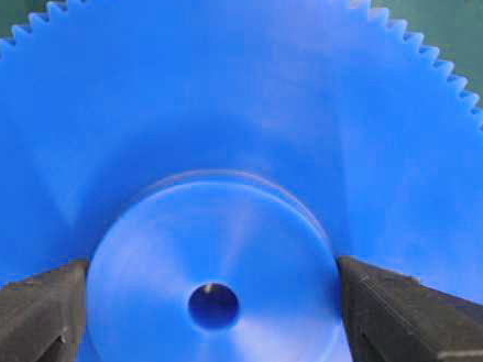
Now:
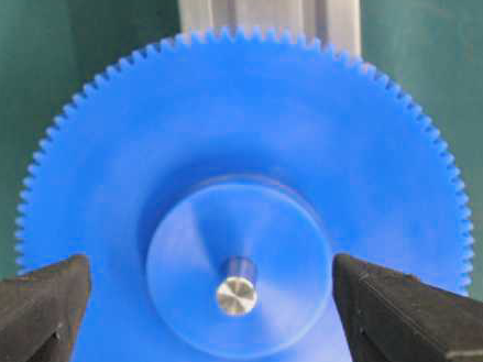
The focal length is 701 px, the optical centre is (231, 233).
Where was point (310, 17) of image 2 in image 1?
out of view
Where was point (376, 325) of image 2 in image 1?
on the gripper
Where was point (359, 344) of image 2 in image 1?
on the gripper
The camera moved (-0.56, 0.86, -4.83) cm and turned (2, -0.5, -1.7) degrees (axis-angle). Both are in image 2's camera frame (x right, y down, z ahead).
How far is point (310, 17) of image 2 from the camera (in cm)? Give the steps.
Same point in image 1: out of view, so can't triangulate
Depth ≈ 24.4 cm
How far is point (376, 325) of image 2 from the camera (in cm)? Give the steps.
Same point in image 1: it moves with the camera, so can't triangulate
Depth ≈ 12.8 cm
